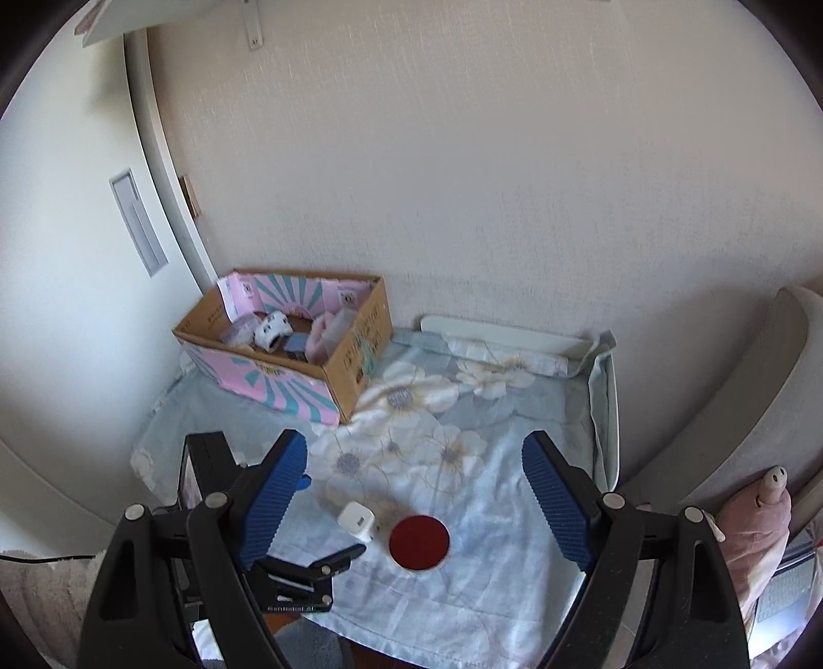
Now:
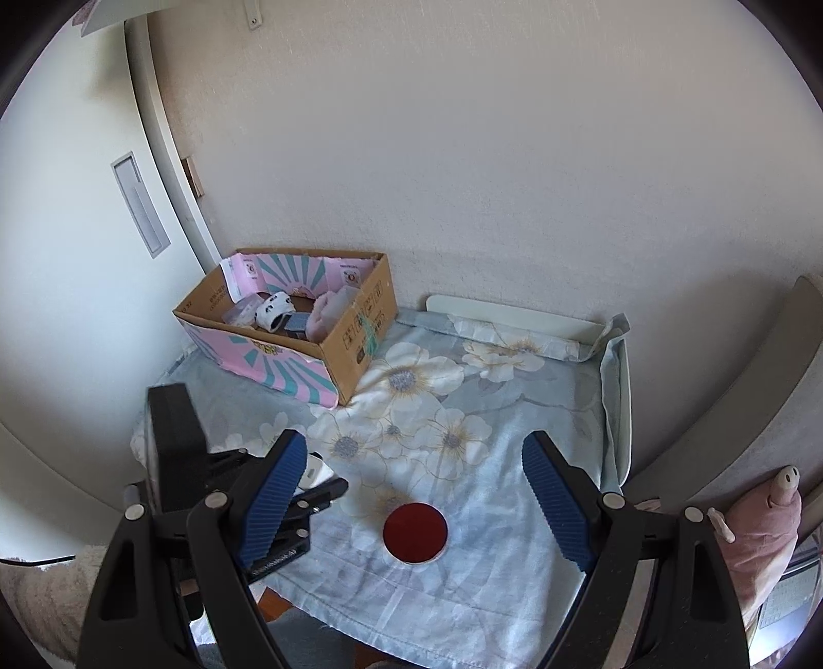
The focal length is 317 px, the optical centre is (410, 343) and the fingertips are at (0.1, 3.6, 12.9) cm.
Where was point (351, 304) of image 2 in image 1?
[351, 327]
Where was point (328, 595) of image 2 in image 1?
[336, 605]
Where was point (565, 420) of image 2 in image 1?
[556, 433]
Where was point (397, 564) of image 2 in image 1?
[402, 573]
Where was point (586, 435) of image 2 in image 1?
[576, 447]
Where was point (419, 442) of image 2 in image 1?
[418, 457]
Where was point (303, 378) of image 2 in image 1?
[304, 398]
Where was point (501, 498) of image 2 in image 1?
[498, 507]
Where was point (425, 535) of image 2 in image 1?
[428, 544]
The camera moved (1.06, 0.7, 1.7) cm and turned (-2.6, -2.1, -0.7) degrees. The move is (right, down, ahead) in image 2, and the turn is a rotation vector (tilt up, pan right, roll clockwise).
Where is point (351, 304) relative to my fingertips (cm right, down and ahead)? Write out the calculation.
Same point in image 1: (351, 327)
Lens distortion: small
Corrected for the turn = (351, 327) rotated by (2.6, 2.1, 0.7) degrees = (363, 312)
Disparity in x = 363 - 351 = 12 px
Pixels from centre = 363 - 410 = -47 px
Depth = (focal length × move right - pixels from centre × move ahead) / disparity = (317 × 1.06 - (-47) × 1.7) / 12 = (336.02 - (-79.9)) / 12 = 415.92 / 12 = 34.7 cm
Right of the camera ≈ -6.6 cm
Down from the camera ≈ -4.4 cm
Offset = (right, down, depth) - fingertips = (-6.6, -4.4, 34.7) - (0.1, 3.6, 12.9) = (-6.7, -8.0, 21.8) cm
Would the fingertips close on that exact spot? no
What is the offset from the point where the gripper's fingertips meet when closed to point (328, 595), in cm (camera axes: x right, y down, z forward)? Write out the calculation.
Same point in image 1: (336, 605)
Lens distortion: too large to triangulate
Depth ≈ 19.2 cm
Right of the camera ≈ -6.8 cm
Down from the camera ≈ 20.7 cm
Offset = (right, down, depth) - fingertips = (-6.8, 20.7, 19.2) - (0.1, 3.6, 12.9) = (-6.9, 17.1, 6.3) cm
Would the fingertips close on that exact spot? no
